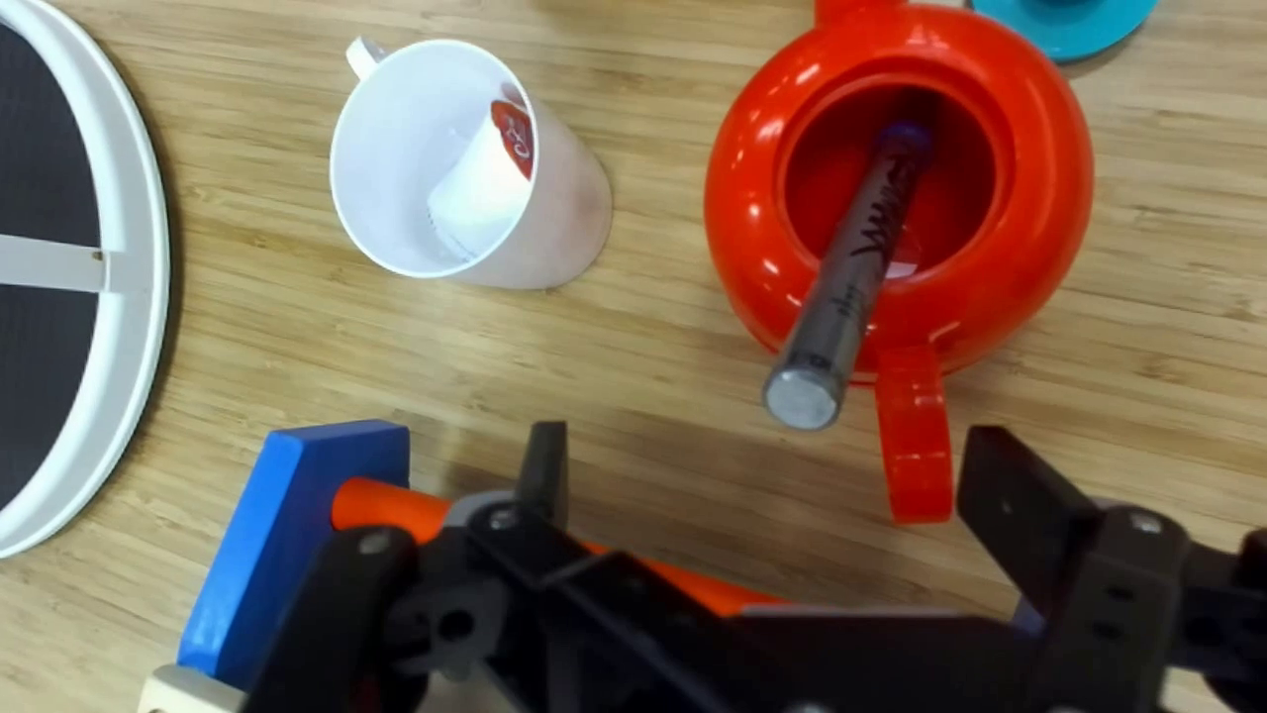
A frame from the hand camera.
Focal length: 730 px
Judging by the image, how wide do you think the white mug is?
Approx. 9.7 cm.

How far away does the marker sit from the point where this was shot?
Approx. 15.6 cm.

From where this photo was taken, how far away is the small white cup?
Approx. 24.9 cm.

What depth would a depth sensor at the camera report for the white mug?
Approx. 24.8 cm.

